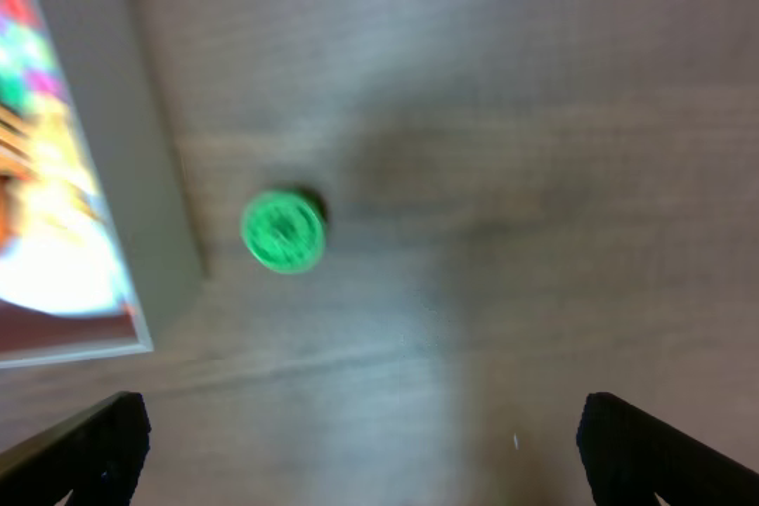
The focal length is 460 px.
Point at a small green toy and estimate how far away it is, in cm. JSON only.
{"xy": [283, 222], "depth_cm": 28.9}
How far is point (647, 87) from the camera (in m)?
0.27
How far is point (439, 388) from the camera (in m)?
0.35
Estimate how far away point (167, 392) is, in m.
0.37
